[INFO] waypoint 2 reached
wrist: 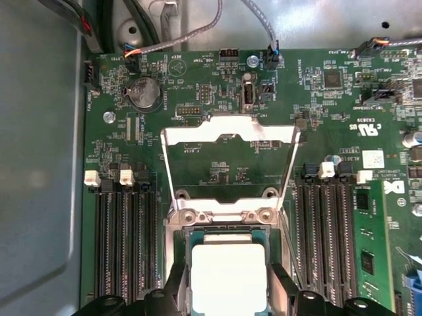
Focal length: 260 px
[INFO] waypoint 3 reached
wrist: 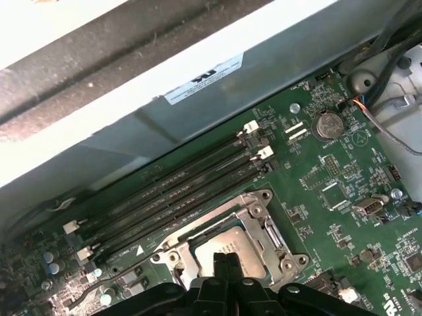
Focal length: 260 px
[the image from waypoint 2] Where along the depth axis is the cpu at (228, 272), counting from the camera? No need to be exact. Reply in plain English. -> The camera is 0.15 m from the cpu at (228, 272).
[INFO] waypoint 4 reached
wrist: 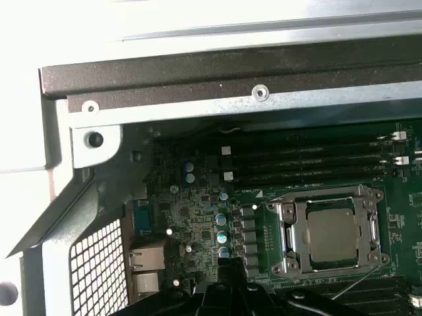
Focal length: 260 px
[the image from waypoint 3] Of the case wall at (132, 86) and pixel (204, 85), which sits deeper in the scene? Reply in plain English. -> Pixel (204, 85) is the more distant one.
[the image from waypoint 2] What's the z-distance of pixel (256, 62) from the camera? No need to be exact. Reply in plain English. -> It's about 0.17 m away.
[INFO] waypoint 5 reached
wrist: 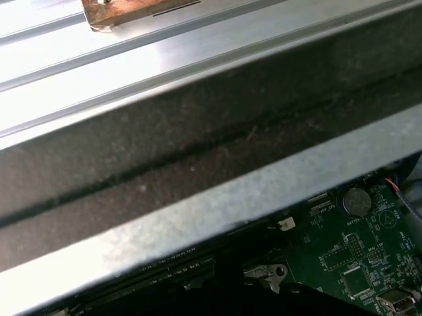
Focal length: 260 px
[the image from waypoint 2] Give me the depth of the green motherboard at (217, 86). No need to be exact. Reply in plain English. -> Depth: 0.17 m.
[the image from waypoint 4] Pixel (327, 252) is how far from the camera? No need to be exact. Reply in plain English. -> Somewhere near 0.22 m.
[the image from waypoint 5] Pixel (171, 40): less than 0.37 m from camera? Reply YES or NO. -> YES
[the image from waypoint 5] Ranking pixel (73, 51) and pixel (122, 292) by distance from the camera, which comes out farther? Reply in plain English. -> My answer is pixel (73, 51).
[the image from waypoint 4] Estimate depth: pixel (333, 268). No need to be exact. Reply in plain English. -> 0.22 m.
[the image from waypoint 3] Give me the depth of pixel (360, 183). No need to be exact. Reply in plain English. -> Roughly 0.20 m.
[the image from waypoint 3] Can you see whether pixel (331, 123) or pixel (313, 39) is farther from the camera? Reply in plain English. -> Pixel (331, 123).
